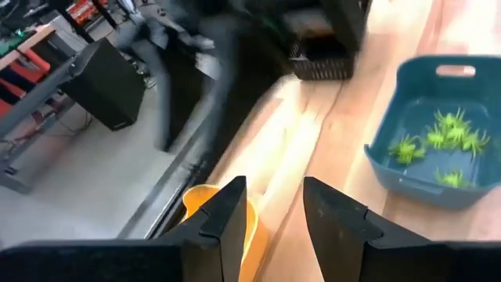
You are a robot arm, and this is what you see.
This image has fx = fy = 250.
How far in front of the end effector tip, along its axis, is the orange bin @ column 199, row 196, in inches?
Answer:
6.2 inches
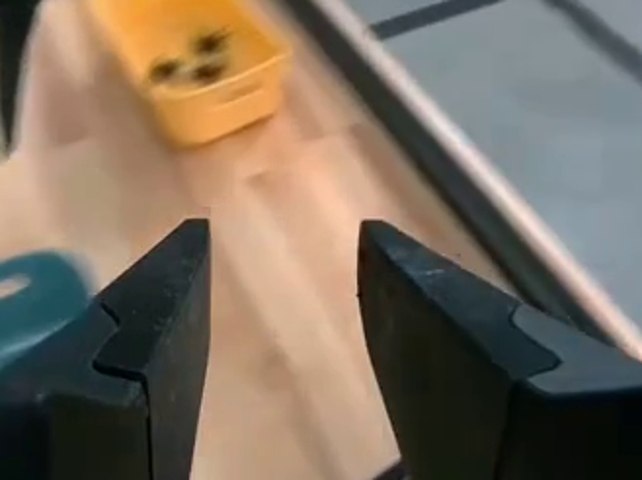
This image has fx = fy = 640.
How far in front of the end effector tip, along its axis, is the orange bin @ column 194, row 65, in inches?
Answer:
14.6 inches
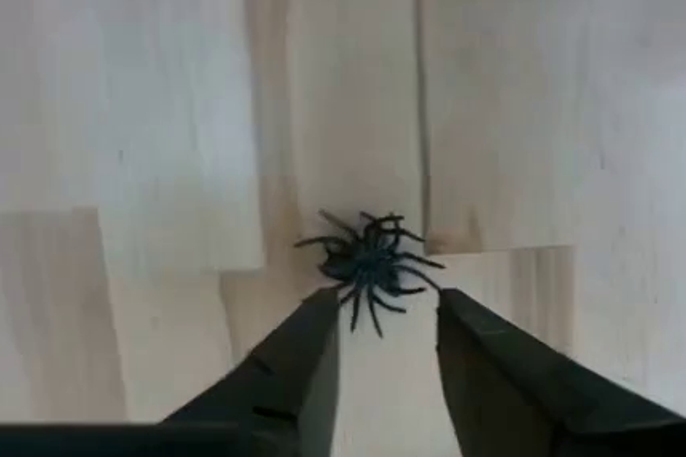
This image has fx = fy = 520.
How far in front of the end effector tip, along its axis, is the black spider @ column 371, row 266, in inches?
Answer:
1.4 inches
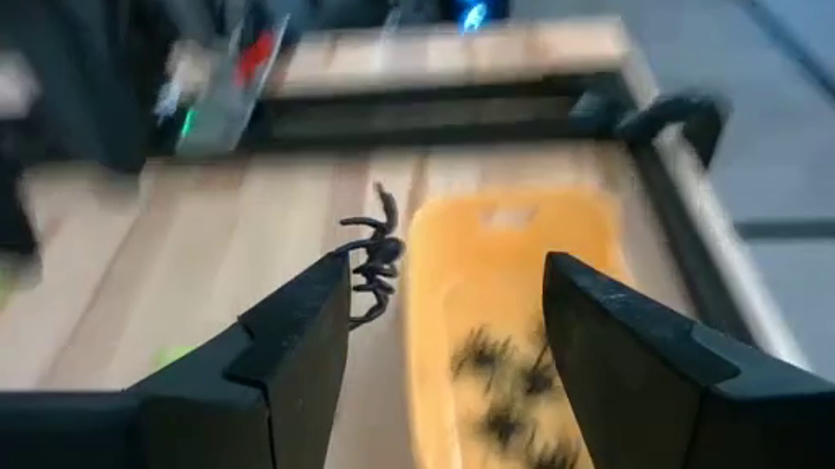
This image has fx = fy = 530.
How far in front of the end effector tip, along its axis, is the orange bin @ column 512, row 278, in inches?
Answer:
6.6 inches
